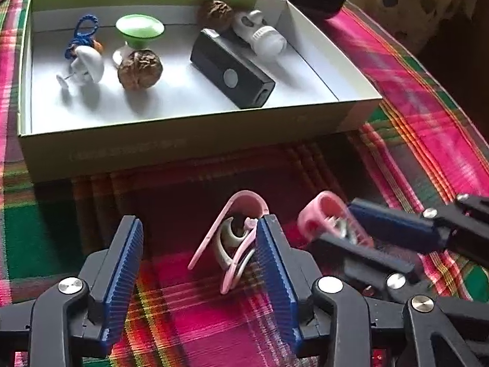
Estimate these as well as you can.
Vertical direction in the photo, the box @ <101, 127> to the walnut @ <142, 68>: up.
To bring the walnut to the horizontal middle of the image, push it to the right.
